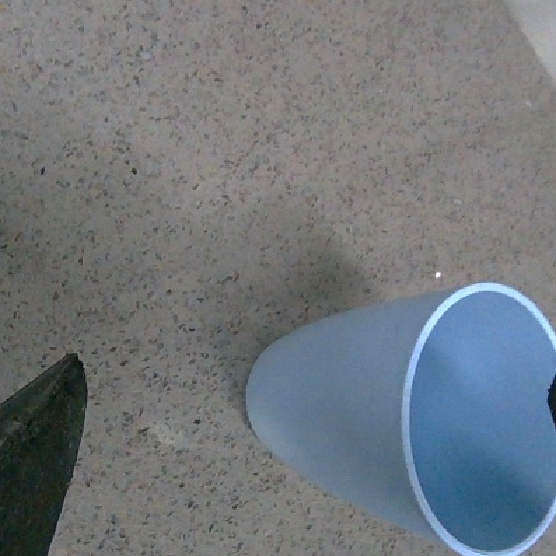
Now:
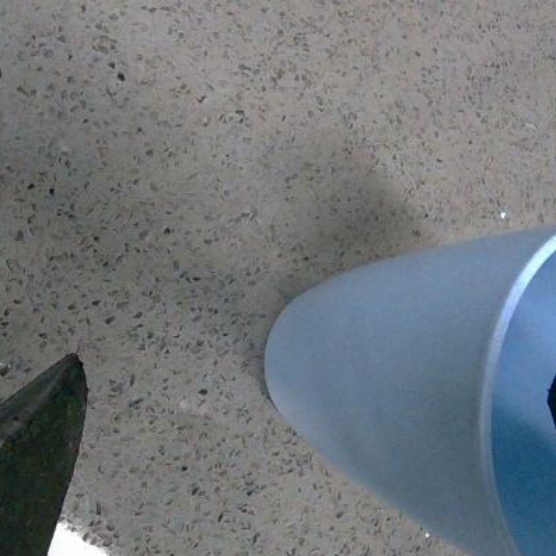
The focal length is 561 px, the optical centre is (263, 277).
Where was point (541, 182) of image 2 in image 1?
[468, 247]
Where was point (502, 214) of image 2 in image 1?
[437, 274]
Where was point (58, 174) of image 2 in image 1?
[85, 247]
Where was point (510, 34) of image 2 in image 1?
[439, 129]
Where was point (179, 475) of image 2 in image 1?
[178, 491]
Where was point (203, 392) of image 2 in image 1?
[197, 422]
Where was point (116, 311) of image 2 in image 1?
[129, 356]
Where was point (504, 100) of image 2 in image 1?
[436, 181]
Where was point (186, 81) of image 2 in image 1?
[184, 174]
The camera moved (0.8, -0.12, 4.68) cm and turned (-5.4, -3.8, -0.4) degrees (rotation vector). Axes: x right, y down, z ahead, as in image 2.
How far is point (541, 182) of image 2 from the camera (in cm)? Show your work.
In image 1: (468, 247)
Lens distortion: small
Corrected for the turn = (468, 247) rotated by (5.4, 3.8, 0.4) degrees = (514, 194)
Shift in x = 514 - 541 = -27 px
Pixels from centre = 514 - 263 = 251 px
Depth = (focal length · move right - pixels from centre · move ahead) / shift = (561 · 0.8 - 251 · 4.68) / (-27) = (448.8 - 1174.68) / (-27) = -725.88 / (-27) = 26.9 cm
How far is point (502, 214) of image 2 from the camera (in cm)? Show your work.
In image 1: (437, 274)
Lens distortion: small
Corrected for the turn = (437, 274) rotated by (5.4, 3.8, 0.4) degrees = (480, 222)
Shift in x = 480 - 502 = -22 px
Pixels from centre = 480 - 263 = 217 px
Depth = (focal length · move right - pixels from centre · move ahead) / shift = (561 · 0.8 - 217 · 4.68) / (-22) = (448.8 - 1015.56) / (-22) = -566.76 / (-22) = 25.8 cm
